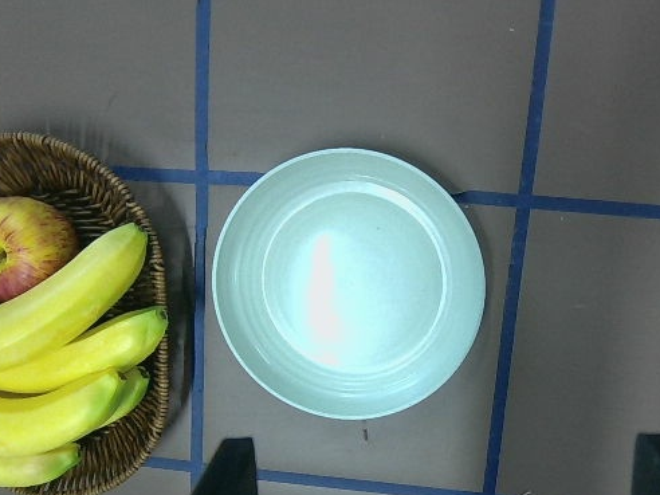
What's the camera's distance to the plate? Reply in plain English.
In camera coordinates, the plate has a depth of 46.7 centimetres.

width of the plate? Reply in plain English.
The span of the plate from edge to edge is 19.6 centimetres.

